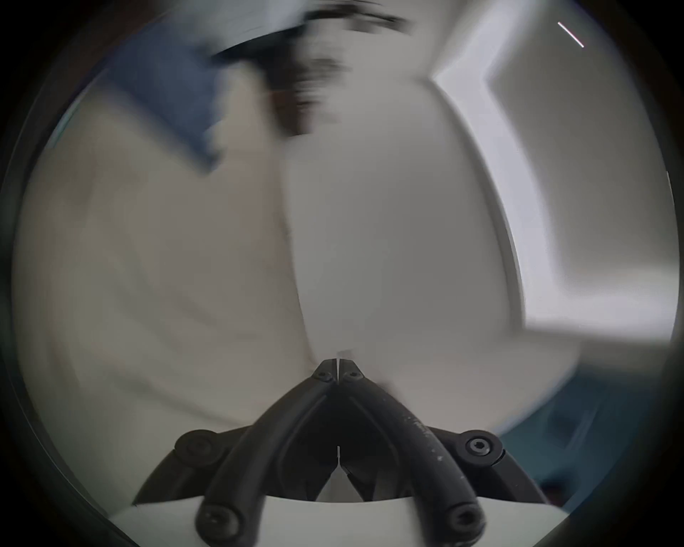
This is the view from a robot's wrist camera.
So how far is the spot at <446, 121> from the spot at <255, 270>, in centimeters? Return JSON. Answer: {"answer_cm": 239.4}
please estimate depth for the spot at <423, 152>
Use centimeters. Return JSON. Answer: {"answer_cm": 157.4}
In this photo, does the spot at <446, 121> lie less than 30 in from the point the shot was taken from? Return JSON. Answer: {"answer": false}
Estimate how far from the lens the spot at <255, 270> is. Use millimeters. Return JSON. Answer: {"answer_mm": 774}
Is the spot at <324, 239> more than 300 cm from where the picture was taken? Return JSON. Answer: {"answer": false}
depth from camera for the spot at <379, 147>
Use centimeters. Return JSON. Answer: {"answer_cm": 156.9}
